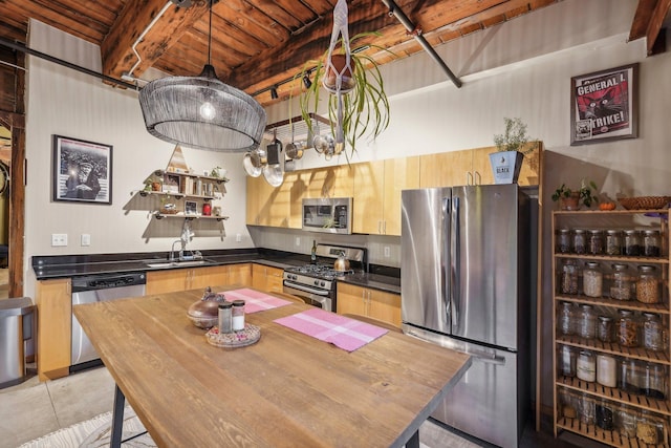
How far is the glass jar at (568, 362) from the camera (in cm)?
226.8
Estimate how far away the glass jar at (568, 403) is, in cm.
225.6
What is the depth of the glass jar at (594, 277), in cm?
213.1
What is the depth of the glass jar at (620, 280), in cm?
203.7
